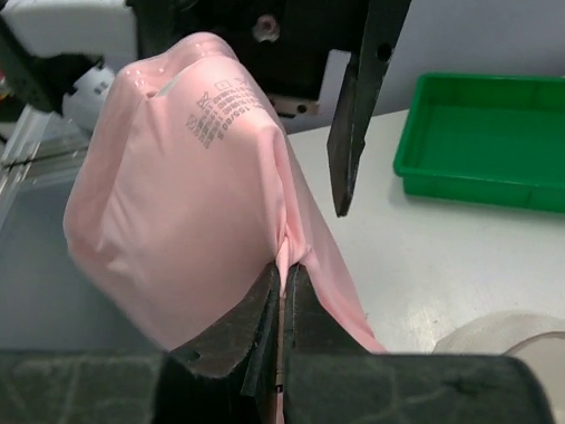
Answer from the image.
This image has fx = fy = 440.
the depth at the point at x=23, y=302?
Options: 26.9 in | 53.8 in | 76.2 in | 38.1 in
26.9 in
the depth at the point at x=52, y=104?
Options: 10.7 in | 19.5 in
19.5 in
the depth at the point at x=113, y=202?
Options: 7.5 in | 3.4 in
7.5 in
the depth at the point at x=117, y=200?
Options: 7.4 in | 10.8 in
7.4 in
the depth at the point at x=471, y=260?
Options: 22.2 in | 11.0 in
22.2 in
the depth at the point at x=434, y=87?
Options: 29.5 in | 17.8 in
29.5 in
